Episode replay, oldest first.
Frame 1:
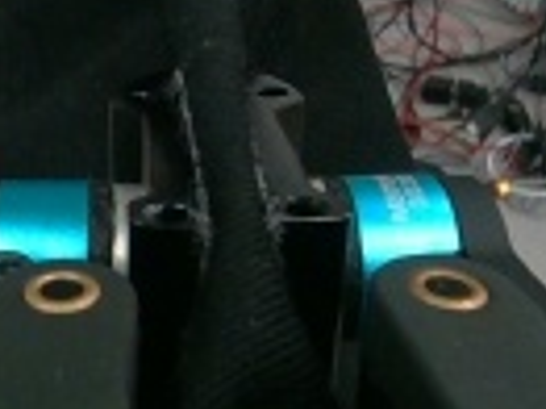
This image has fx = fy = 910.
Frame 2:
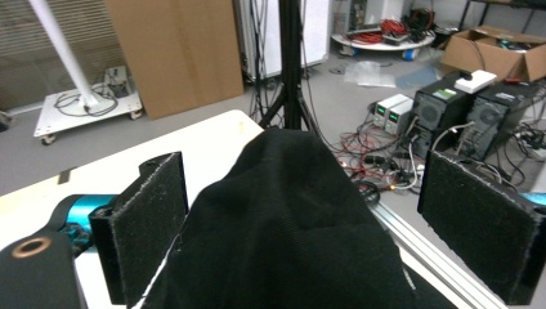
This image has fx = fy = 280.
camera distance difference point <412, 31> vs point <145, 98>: 64.9 cm
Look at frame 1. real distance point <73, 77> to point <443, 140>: 136.7 cm
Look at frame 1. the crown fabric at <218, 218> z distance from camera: 8.7 cm
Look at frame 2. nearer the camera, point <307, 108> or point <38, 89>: point <307, 108>
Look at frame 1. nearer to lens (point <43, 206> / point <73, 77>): point <43, 206>
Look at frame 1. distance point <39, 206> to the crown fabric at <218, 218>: 1.7 cm
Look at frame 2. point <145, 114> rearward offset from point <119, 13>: 44.1 cm
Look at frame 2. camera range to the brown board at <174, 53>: 184.1 cm
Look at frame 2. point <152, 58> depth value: 180.9 cm
